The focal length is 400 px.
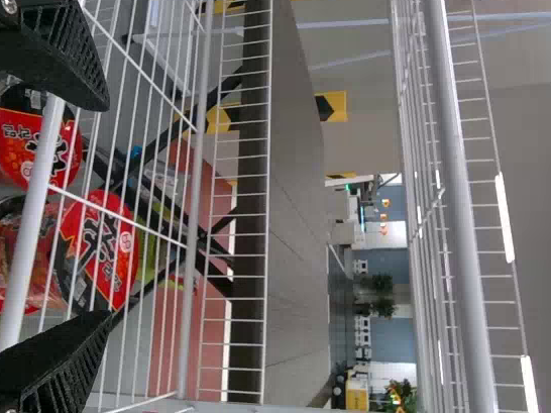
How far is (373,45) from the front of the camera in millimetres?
1703

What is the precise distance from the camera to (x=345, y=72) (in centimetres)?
170.4

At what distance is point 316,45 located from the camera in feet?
5.859

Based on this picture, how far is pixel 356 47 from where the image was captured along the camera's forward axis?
1724 mm

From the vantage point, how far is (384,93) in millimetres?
1650
